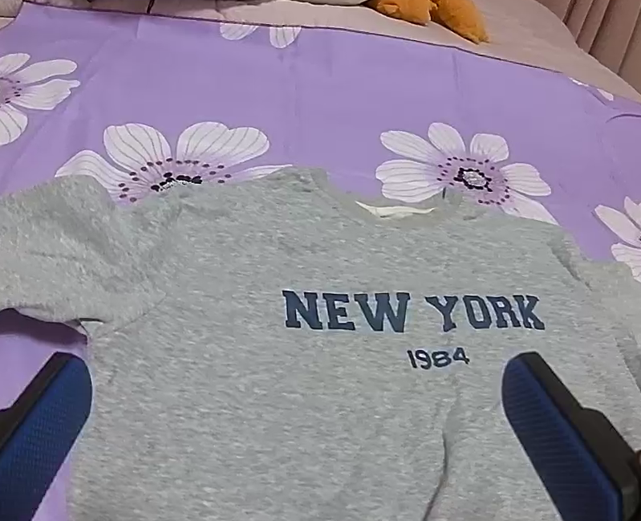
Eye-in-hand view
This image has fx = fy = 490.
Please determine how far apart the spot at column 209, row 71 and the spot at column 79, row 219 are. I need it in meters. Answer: 0.343
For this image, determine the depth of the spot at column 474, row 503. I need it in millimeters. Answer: 248
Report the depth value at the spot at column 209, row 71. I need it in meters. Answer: 0.590
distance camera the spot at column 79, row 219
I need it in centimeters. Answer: 32.4
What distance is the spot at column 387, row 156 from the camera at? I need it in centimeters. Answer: 54.0
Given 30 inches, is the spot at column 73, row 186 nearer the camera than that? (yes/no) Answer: yes
